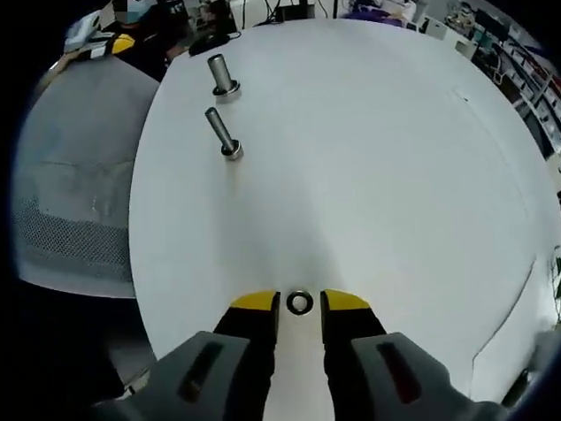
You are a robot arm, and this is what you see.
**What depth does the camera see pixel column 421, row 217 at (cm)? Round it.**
Roughly 13 cm.

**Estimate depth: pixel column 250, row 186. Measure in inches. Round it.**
Estimated at 6 in.

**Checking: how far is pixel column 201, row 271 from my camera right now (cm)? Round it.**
It's roughly 14 cm from the lens.

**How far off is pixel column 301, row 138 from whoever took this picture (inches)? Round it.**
Somewhere near 7 in.

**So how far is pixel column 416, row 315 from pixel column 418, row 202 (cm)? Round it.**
About 10 cm.

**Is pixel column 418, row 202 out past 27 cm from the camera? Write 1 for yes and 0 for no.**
0

